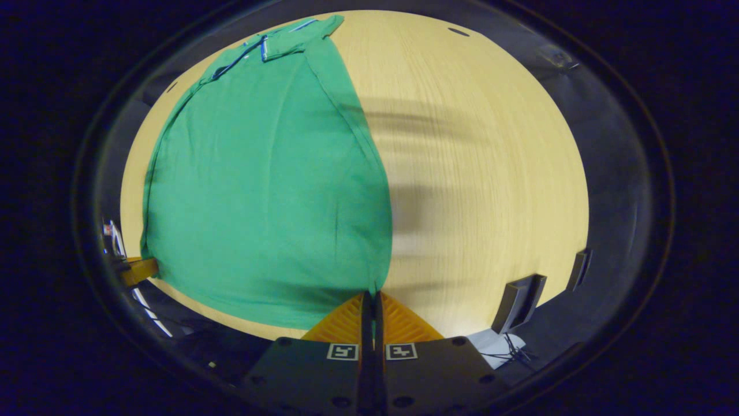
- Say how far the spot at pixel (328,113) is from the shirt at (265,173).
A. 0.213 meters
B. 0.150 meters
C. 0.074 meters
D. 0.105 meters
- C. 0.074 meters
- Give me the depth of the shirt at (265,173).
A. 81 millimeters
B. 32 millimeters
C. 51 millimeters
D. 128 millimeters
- D. 128 millimeters
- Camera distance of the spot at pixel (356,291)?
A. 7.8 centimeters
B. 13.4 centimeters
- B. 13.4 centimeters
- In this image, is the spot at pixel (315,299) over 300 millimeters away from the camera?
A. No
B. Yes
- A. No
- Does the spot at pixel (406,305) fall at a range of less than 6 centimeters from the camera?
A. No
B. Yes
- A. No
